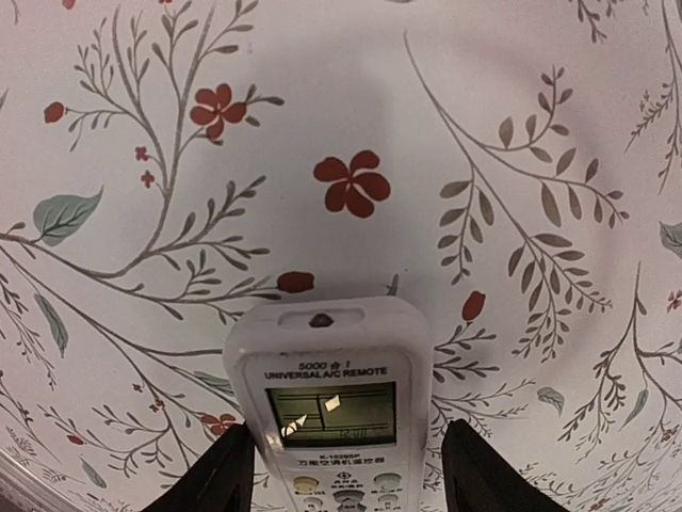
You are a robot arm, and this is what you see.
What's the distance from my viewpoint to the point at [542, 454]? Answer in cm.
Roughly 13.1 centimetres from the viewpoint.
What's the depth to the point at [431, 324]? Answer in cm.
It's roughly 9.9 centimetres from the lens.
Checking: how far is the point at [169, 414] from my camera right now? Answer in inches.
Looks like 4.5 inches.
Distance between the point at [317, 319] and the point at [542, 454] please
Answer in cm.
About 13.5 centimetres, straight-line.
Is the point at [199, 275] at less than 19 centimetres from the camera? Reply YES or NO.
YES.
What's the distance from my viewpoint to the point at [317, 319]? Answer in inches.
About 3.1 inches.
